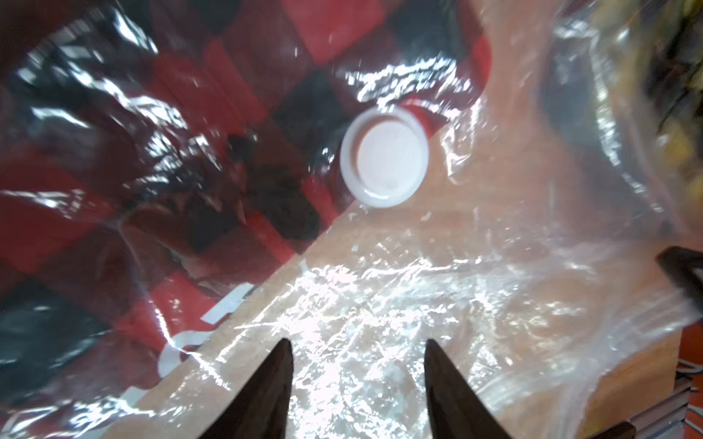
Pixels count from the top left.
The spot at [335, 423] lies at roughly 19 centimetres from the camera.
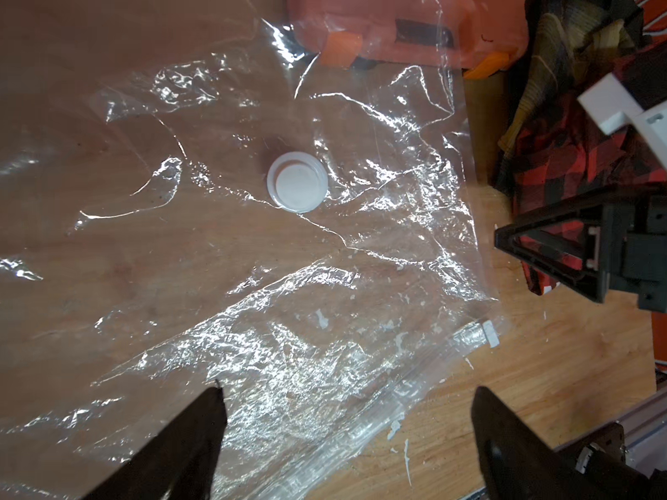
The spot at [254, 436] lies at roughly 26 centimetres from the camera.
